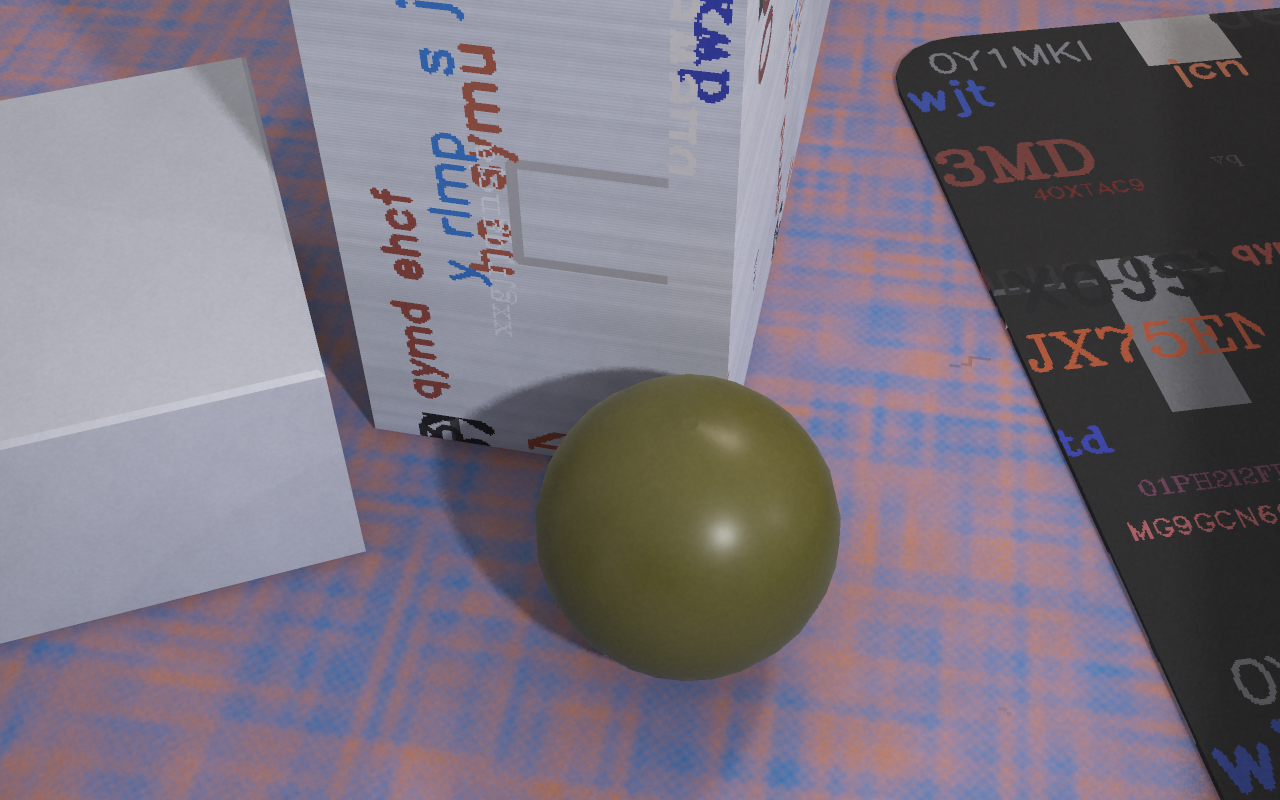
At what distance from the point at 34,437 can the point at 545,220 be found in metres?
0.07

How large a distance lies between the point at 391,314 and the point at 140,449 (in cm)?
4.5

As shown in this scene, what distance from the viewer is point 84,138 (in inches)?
9.43

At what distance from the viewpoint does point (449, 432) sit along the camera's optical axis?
0.25m

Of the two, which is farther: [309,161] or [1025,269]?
[309,161]

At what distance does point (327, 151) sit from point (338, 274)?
0.238ft

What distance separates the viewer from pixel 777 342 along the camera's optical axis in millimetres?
265

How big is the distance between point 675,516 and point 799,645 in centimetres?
4.4

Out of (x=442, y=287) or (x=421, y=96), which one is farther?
(x=442, y=287)

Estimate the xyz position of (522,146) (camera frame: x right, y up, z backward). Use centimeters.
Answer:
(-1.6, 3.4, -20.0)

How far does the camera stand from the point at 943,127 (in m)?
0.31

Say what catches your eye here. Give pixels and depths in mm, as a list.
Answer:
- ball [687, 527]: 187 mm

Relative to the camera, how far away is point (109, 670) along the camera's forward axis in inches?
8.59

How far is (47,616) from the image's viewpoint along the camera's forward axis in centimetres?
22.0

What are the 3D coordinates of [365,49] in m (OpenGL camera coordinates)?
(-0.036, 0.046, -0.193)

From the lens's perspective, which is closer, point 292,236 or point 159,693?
point 159,693

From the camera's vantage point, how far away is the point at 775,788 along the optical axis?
20.4 centimetres

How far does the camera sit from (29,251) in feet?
0.72
